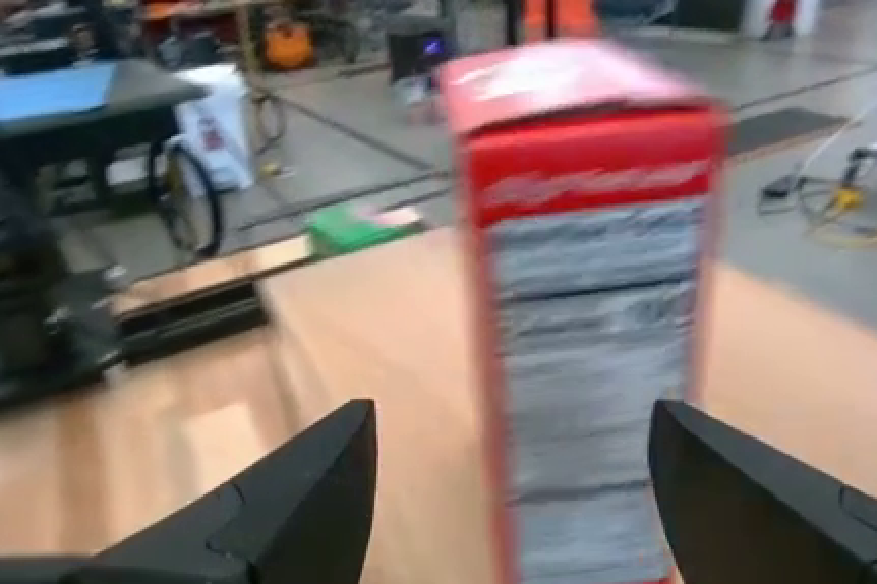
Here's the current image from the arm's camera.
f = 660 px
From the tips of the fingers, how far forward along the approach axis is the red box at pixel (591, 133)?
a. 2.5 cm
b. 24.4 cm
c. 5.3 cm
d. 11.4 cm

a. 2.5 cm

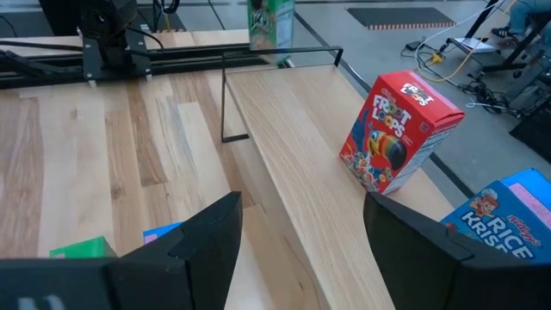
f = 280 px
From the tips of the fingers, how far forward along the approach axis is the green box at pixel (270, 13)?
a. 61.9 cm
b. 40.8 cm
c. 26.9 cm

b. 40.8 cm

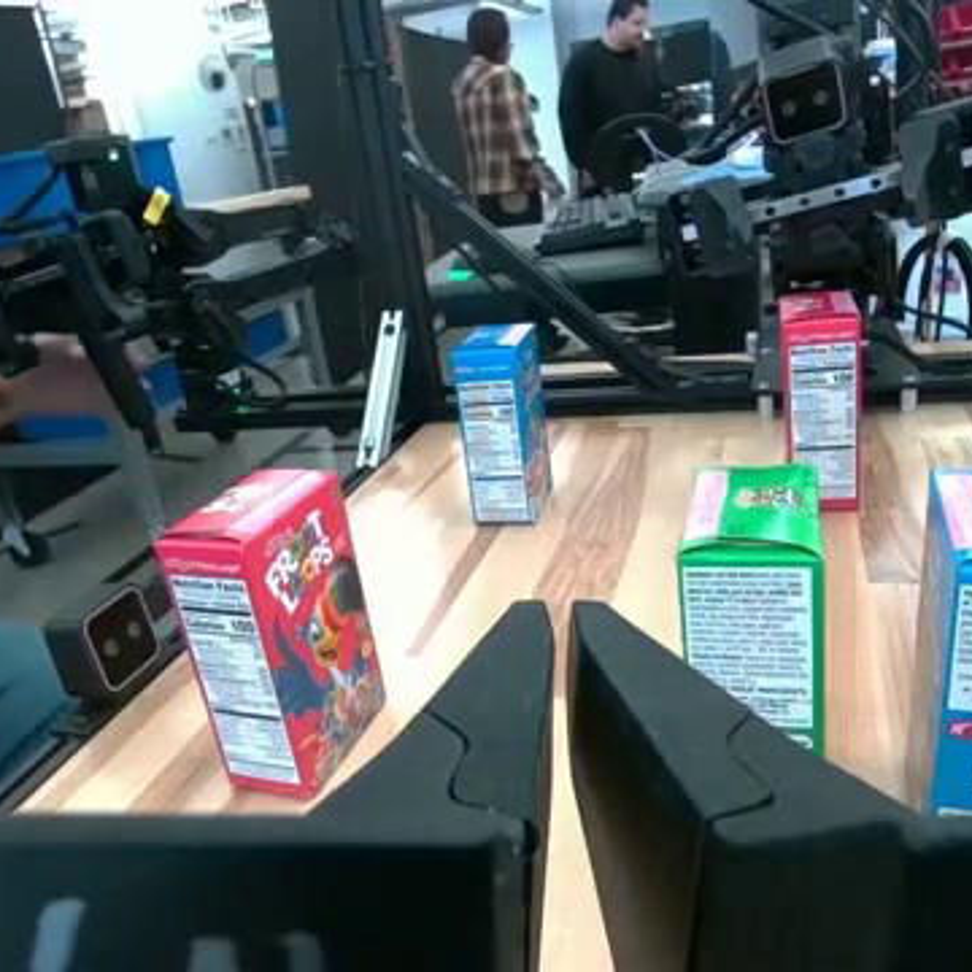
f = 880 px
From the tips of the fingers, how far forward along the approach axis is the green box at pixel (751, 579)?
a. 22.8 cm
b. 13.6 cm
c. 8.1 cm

b. 13.6 cm

